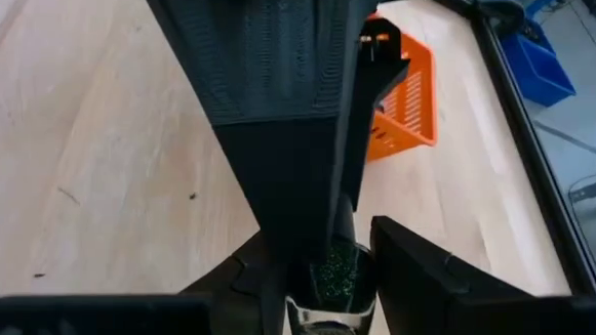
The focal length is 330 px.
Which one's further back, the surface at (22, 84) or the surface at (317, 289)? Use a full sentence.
Of the surface at (22, 84) and the surface at (317, 289), the more distant from the viewpoint is the surface at (22, 84).
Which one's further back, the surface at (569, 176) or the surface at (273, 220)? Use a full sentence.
Of the surface at (569, 176) and the surface at (273, 220), the more distant from the viewpoint is the surface at (569, 176).
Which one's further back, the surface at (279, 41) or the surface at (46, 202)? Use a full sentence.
Of the surface at (279, 41) and the surface at (46, 202), the more distant from the viewpoint is the surface at (46, 202).
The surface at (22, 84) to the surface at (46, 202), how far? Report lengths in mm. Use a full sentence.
As the crow flies, the surface at (22, 84) to the surface at (46, 202) is 72 mm.
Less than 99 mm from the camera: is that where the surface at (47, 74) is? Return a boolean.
false
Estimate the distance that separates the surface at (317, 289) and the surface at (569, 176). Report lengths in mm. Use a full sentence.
The estimated distance from the surface at (569, 176) to the surface at (317, 289) is 3005 mm.
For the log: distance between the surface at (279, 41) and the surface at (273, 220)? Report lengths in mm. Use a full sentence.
Going straight from the surface at (279, 41) to the surface at (273, 220) covers 38 mm.
